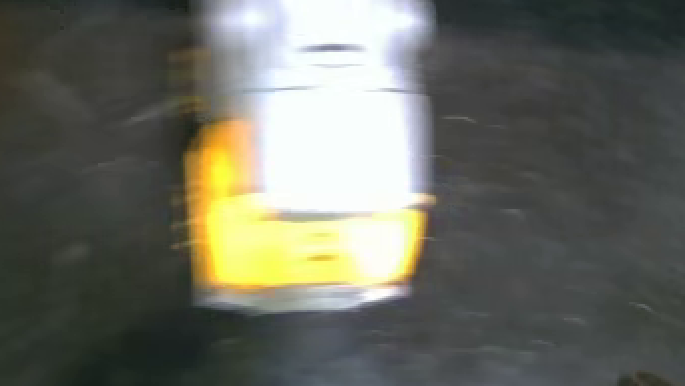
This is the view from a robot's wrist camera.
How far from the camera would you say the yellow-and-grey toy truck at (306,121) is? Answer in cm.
15.1
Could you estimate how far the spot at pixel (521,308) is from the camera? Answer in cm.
23.0
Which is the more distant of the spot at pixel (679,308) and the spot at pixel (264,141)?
spot at pixel (679,308)
